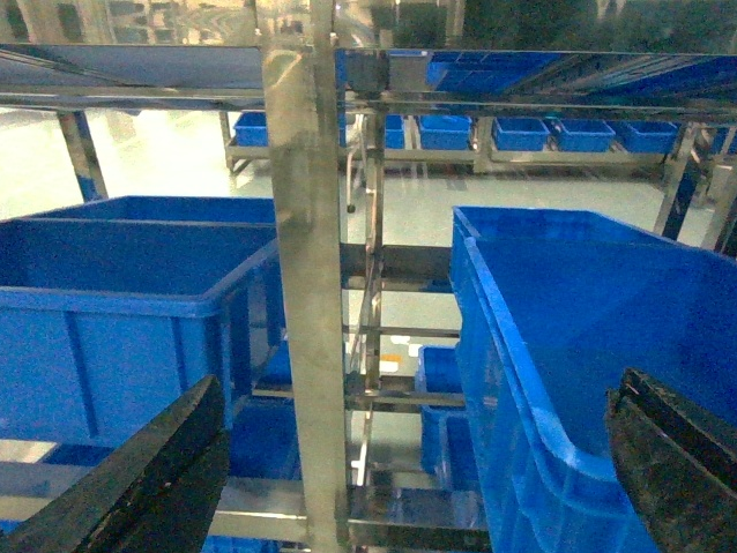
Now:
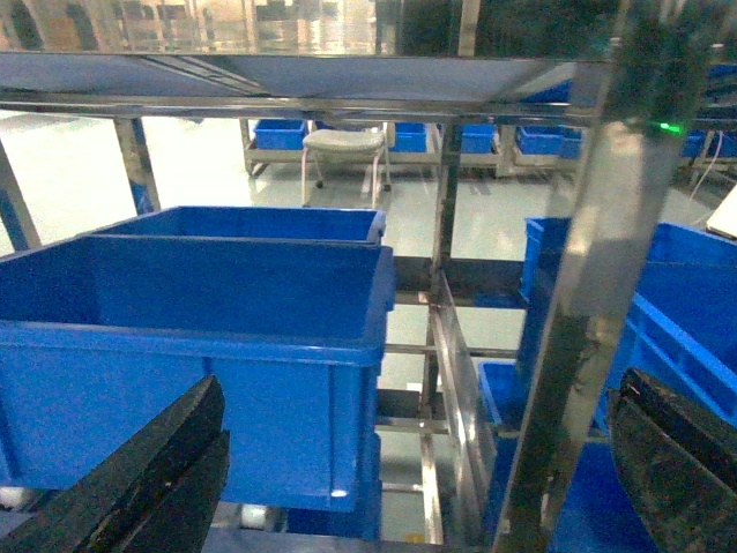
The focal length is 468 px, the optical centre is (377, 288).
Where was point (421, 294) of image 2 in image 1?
[356, 279]
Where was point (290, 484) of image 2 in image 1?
hidden
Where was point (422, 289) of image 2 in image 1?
[357, 274]
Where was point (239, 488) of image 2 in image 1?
[112, 433]
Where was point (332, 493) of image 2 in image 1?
hidden
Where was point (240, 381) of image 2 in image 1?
[99, 332]
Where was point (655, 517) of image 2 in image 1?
on the gripper
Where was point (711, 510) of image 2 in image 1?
on the gripper
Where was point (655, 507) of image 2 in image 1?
on the gripper
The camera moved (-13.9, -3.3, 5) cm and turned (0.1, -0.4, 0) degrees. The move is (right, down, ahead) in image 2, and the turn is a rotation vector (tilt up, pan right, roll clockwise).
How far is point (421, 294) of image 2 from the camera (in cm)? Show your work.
In image 1: (356, 279)
Lens distortion: small
Without the rotation = (356, 279) rotated by (-0.1, 0.4, 0) degrees = (359, 280)
Disparity in x = 359 - 421 = -62 px
Pixels from centre = 359 - 377 = -18 px
Depth = (focal length * move right - pixels from centre * move ahead) / disparity = (468 * (-13.9) - (-18) * 5) / (-62) = (-6505.2 - (-90)) / (-62) = -6415.2 / (-62) = 103.5 cm
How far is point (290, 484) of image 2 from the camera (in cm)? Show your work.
In image 1: hidden, so can't triangulate
Depth ≈ 40.7 cm
